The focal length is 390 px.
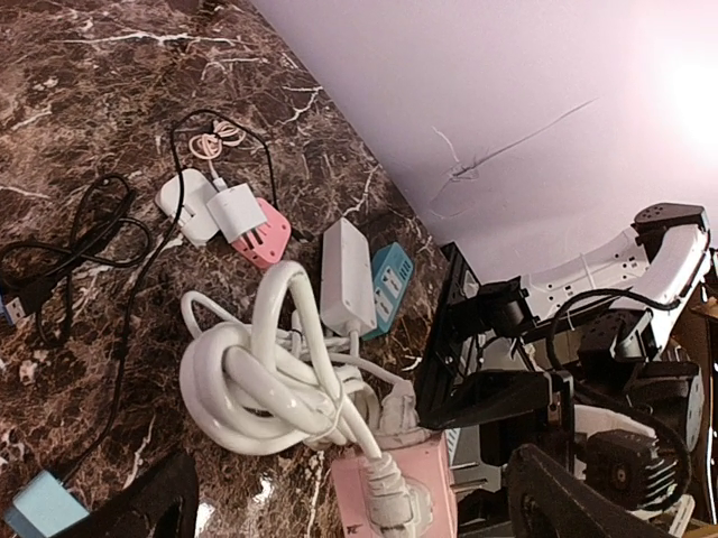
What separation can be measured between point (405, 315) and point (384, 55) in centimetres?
46.6

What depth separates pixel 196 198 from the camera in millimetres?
327

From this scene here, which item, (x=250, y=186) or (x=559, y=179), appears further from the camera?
(x=559, y=179)

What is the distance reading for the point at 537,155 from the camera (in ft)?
2.098

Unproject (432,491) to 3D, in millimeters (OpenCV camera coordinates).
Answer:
(43, 115, 175)

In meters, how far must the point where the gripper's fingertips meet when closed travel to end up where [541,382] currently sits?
0.158

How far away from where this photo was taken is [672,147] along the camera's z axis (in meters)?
0.519

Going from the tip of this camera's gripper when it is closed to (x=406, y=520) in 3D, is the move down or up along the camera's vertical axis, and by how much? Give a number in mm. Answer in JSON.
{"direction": "down", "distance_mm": 66}

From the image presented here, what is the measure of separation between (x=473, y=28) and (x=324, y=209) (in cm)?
42.0

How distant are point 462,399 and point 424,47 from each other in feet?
2.005

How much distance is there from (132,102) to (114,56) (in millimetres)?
69

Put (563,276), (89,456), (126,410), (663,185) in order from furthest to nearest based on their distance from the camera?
(663,185), (563,276), (126,410), (89,456)

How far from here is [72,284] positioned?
230mm

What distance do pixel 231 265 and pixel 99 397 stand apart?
0.174 meters

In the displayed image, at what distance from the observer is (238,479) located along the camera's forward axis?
0.889ft

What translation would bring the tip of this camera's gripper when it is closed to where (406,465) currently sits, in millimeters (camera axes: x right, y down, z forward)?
(28, 51, 95)

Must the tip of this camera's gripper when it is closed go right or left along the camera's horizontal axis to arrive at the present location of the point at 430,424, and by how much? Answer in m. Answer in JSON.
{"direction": "right", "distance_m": 0.042}

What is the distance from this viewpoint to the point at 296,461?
0.319m

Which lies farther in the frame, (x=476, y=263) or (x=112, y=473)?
(x=476, y=263)

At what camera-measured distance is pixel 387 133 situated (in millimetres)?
716

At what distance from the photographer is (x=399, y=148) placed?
0.726m

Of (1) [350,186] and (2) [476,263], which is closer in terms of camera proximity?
(1) [350,186]

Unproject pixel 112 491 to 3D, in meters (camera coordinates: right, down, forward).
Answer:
(-0.160, 0.149, 0.196)

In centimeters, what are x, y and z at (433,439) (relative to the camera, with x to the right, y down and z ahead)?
(4.6, 9.2, 19.3)

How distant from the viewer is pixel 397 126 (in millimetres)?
699

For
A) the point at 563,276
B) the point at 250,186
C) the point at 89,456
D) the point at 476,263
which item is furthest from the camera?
the point at 476,263

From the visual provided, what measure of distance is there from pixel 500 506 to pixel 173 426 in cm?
23.8
